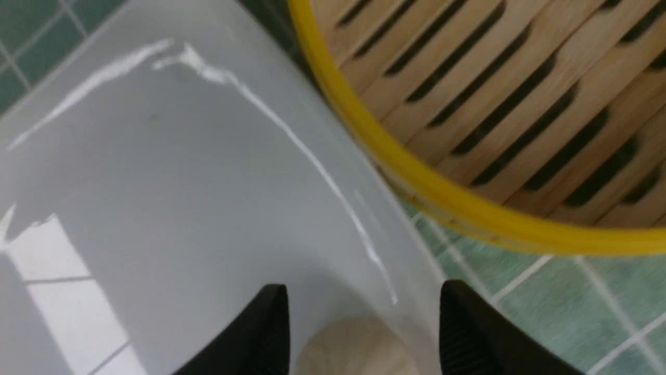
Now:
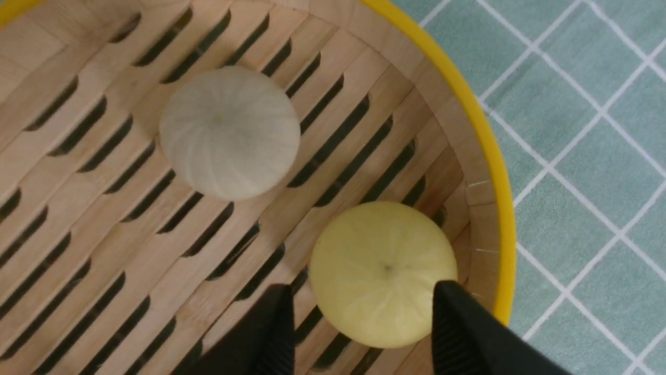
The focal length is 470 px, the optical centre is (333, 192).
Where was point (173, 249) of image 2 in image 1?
out of view
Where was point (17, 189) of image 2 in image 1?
out of view
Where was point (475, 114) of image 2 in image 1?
out of view
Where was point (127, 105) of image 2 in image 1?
out of view
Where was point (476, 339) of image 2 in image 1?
on the gripper
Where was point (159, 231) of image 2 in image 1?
out of view
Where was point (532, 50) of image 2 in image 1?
out of view
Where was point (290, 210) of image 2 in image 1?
out of view
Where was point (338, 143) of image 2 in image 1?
out of view
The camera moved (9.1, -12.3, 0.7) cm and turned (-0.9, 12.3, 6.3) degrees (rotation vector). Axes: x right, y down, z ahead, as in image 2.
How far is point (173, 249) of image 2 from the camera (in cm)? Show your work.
Same point in image 1: out of view, so can't triangulate
Depth ≈ 19.1 cm
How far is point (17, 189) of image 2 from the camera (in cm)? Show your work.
Same point in image 1: out of view, so can't triangulate
Depth ≈ 19.4 cm
